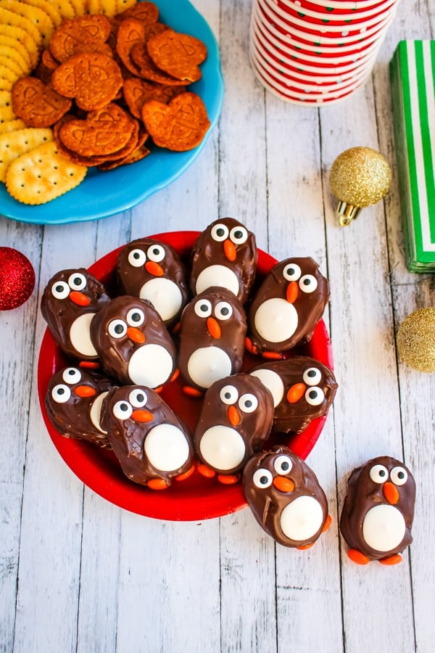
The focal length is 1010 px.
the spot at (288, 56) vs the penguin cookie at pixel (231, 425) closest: The penguin cookie at pixel (231, 425)
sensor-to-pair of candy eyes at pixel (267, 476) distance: 22.0 inches
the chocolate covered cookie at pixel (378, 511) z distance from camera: 23.7 inches
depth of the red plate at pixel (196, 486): 23.4 inches
